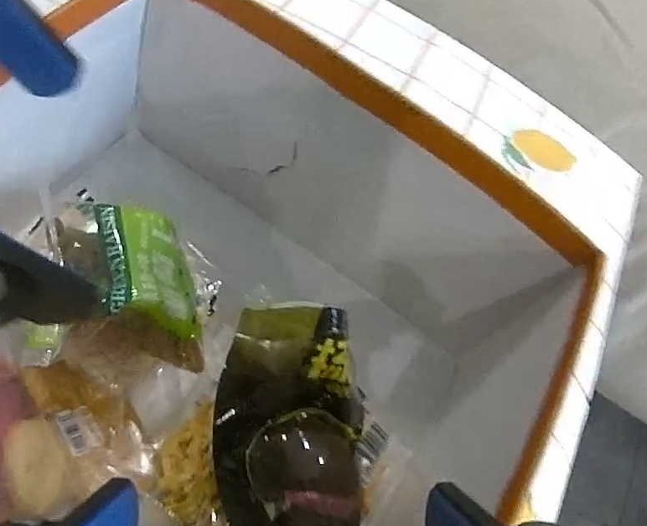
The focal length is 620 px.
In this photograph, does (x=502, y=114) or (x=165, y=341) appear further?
(x=502, y=114)

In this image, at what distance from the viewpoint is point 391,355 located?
0.990 feet

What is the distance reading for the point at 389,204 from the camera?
26.7 centimetres

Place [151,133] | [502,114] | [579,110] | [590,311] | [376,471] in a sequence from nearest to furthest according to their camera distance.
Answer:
[590,311] < [376,471] < [151,133] < [502,114] < [579,110]

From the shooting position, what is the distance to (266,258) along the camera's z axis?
0.307 meters

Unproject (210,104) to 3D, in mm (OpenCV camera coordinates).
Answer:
(-50, -72, 276)

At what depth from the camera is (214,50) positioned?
0.251 metres

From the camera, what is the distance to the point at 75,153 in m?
0.274

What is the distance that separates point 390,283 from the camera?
0.301 m

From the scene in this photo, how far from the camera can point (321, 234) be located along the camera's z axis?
0.303 m

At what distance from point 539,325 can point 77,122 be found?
21.1 centimetres

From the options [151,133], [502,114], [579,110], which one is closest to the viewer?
[151,133]

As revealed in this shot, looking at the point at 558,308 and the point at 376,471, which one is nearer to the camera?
the point at 558,308

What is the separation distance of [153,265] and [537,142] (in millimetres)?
311

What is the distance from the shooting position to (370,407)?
0.286 metres

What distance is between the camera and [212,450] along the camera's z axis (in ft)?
0.692

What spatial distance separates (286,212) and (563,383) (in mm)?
162

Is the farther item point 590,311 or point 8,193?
point 8,193

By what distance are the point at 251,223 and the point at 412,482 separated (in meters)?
0.147

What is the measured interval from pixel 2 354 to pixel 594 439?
79.2cm

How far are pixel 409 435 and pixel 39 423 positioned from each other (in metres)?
0.164

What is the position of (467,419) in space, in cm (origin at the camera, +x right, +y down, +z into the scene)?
(5.8, 6.2, 24.4)

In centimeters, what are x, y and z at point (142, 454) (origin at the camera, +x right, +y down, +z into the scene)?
(-7.1, 7.4, 23.3)
